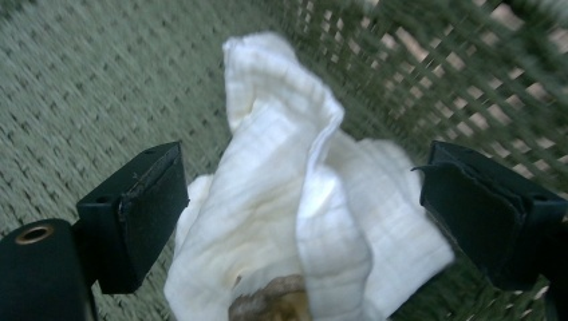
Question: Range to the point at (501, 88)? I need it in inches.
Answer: approx. 4.3 inches

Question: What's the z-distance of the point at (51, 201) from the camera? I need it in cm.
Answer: approx. 17.6 centimetres

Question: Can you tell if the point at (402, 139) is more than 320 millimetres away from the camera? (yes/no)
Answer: no

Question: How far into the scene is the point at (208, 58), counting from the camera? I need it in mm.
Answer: approx. 197 millimetres

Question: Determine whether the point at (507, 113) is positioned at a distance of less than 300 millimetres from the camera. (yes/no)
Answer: yes

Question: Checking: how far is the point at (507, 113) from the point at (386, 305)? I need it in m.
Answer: approx. 0.106 metres

